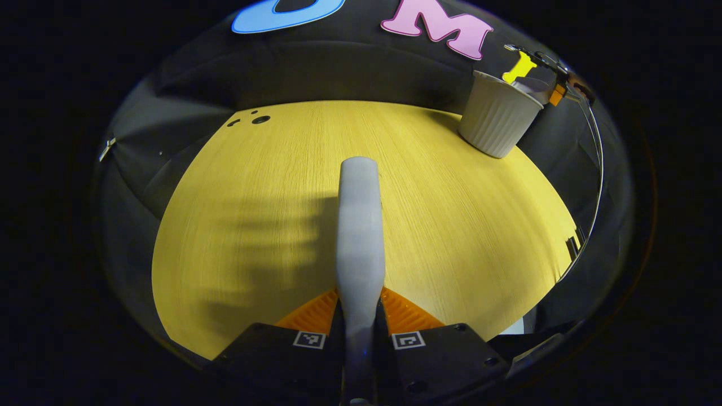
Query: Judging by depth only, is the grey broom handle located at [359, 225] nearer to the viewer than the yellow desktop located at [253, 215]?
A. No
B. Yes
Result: B
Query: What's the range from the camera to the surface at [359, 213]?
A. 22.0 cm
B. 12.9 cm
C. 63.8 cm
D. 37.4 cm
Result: B
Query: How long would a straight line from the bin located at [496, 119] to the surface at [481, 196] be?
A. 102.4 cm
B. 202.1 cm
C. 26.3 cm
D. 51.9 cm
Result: C
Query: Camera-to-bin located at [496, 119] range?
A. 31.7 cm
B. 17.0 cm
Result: A
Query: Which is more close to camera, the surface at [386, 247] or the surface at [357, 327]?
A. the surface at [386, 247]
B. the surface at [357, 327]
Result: B
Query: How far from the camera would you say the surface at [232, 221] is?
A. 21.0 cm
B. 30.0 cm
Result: A
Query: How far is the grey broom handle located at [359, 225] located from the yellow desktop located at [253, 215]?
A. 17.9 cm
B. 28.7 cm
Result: A
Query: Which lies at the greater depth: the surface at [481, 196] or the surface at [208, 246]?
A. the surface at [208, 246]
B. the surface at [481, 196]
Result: B
